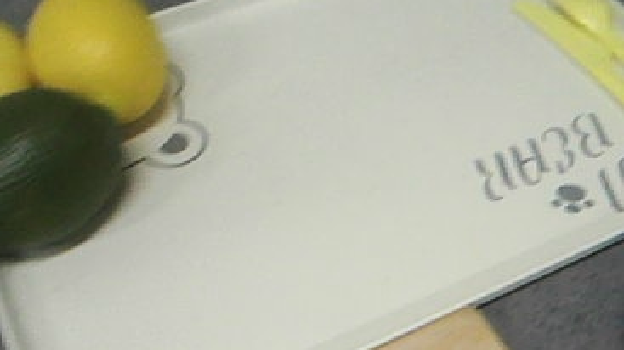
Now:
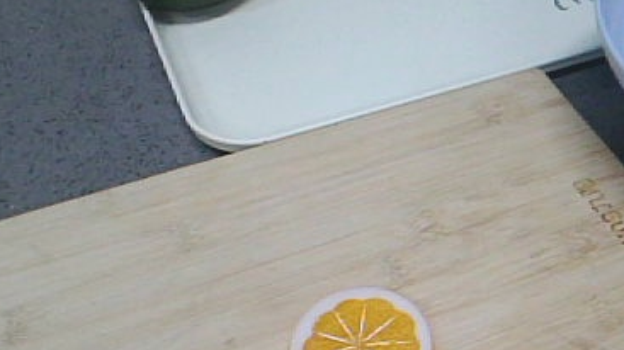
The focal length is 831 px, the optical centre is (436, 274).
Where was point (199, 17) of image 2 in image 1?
[52, 249]
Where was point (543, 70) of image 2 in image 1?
[478, 307]
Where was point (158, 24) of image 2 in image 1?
[0, 267]
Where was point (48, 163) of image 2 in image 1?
out of view
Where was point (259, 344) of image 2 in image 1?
out of view
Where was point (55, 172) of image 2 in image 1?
out of view
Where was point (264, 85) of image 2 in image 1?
out of view
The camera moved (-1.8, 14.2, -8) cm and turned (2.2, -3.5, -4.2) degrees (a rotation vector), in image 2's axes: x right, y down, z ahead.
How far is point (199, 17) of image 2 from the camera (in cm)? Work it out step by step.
Match in image 1: (52, 249)
Lens distortion: small
Without the rotation = (52, 249) rotated by (-2.2, 3.5, 4.2) degrees = (114, 256)
Parallax in y = 256 − 17 = 239 px
Pixels from centre = 256 − 274 = -18 px
Depth = (focal length × move down − pixels from centre × move ahead) / parallax = (831 × 14.2 − (-18) × (-8)) / 239 = (11800.2 − 144) / 239 = 11656.2 / 239 = 48.8 cm
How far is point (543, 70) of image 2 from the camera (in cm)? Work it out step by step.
Match in image 1: (478, 307)
Lens distortion: small
Without the rotation = (478, 307) rotated by (-2.2, 3.5, 4.2) degrees = (526, 344)
Parallax in y = 344 − 70 = 274 px
Pixels from centre = 344 − 274 = 70 px
Depth = (focal length × move down − pixels from centre × move ahead) / parallax = (831 × 14.2 − 70 × (-8)) / 274 = (11800.2 − (-560)) / 274 = 12360.2 / 274 = 45.1 cm
